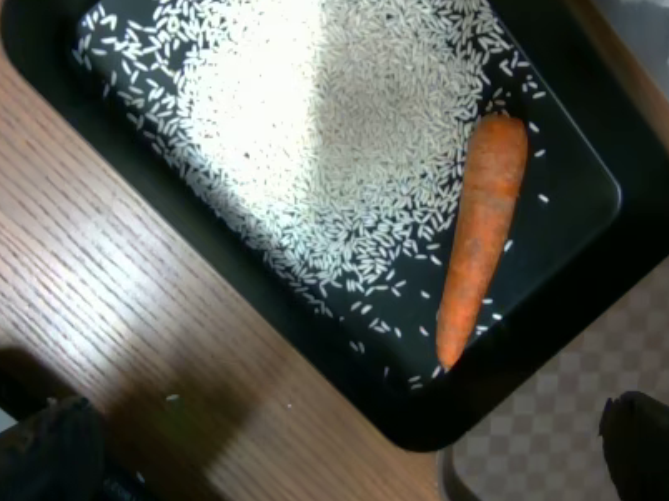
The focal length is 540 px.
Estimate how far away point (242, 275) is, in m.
0.262
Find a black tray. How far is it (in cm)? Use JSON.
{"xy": [594, 238], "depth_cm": 29.2}
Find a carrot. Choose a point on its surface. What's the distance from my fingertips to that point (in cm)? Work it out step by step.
Where the fingertips would meet: pixel (343, 423), depth ≈ 9.5 cm
Carrot: pixel (498, 150), depth ≈ 24.9 cm
Ahead = object depth - fingertip depth = 24.9 - 9.5 = 15.4 cm
Right of the fingertips ≈ 7.0 cm
Down from the fingertips ≈ -7.1 cm
Straight-line distance = √(ahead² + right² + down²) = √(15.4² + 7.0² + (-7.1)²) = 18.3 cm
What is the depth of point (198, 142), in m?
0.255
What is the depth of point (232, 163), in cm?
25.9
